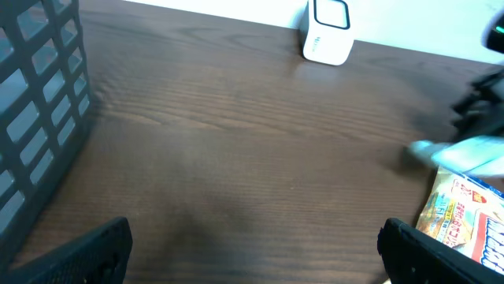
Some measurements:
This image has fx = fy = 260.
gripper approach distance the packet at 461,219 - 12.6 cm
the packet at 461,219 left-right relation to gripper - right
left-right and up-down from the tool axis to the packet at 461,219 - 21.1 cm to the right, 11.1 cm down
